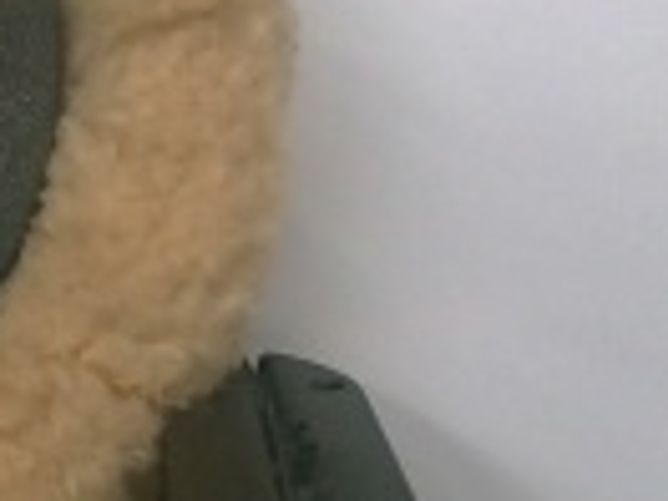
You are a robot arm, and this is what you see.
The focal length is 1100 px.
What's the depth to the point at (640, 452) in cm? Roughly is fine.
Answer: The point at (640, 452) sits about 12 centimeters away.
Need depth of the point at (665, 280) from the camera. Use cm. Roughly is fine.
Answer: 13 centimeters or so.
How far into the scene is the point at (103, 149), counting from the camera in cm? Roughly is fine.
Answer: 10 centimeters or so.
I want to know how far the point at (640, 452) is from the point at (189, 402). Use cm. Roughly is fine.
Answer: Roughly 5 centimeters in a straight line.
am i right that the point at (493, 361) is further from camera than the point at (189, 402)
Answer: yes
